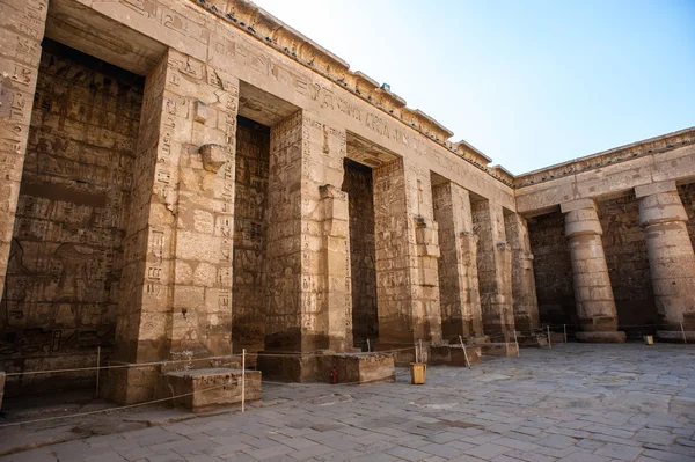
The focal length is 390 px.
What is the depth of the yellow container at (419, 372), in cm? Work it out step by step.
Edge pixels: (418, 362), (418, 384)
True span ≈ 37.6 cm
Span in pixels = 384 − 362 = 22 px
Distance = focal length × true span / span in pixels = 390 × 37.6 / 22 = 666.5 cm
